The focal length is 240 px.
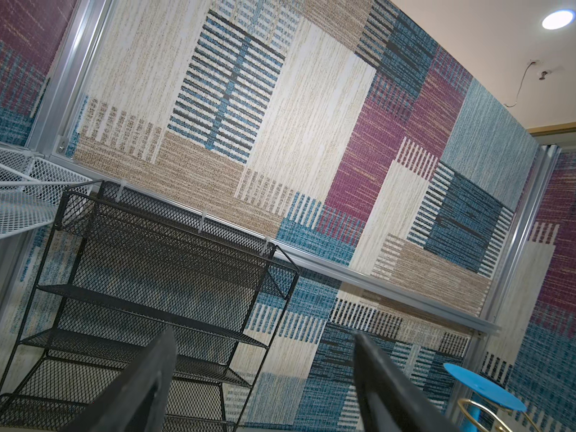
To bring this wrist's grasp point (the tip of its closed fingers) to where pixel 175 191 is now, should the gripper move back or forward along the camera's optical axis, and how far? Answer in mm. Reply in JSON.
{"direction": "forward", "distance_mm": 343}

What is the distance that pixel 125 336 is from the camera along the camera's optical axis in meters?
0.430

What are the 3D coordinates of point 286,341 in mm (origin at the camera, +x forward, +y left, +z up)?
(593, 8, -282)

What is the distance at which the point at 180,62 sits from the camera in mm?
405

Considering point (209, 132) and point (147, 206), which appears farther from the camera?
point (209, 132)

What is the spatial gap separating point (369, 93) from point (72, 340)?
730mm

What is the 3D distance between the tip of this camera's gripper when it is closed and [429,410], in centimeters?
5.4

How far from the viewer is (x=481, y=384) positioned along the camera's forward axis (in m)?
0.332

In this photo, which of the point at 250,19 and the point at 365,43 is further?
the point at 365,43

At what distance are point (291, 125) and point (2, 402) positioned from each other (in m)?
0.609

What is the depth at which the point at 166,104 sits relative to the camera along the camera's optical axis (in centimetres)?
40.7

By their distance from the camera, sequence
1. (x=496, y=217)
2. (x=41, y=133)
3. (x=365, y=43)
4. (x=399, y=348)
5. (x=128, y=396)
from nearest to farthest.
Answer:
1. (x=128, y=396)
2. (x=41, y=133)
3. (x=365, y=43)
4. (x=399, y=348)
5. (x=496, y=217)

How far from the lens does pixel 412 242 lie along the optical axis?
2.293 ft

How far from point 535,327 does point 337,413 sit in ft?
1.997

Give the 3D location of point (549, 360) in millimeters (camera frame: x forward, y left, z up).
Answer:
(740, -690, -358)

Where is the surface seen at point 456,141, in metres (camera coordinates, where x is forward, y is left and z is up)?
(0.695, -0.444, 0.188)

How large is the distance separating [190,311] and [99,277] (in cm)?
17.8

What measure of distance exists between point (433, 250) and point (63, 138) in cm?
88.2

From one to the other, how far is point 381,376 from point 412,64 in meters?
0.687

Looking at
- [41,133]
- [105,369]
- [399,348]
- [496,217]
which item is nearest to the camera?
[41,133]

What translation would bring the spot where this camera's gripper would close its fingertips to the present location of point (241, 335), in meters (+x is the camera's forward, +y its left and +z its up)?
(0.357, 0.080, -0.161)

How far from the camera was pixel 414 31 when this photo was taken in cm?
57.9

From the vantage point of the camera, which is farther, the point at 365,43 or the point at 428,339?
the point at 428,339

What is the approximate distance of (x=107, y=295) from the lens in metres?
0.388

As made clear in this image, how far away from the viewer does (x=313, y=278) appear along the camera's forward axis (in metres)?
0.597

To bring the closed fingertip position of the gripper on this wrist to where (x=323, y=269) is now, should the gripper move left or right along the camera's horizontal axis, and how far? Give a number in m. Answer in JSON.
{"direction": "right", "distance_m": 0.085}

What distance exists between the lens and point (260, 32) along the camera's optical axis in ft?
1.477
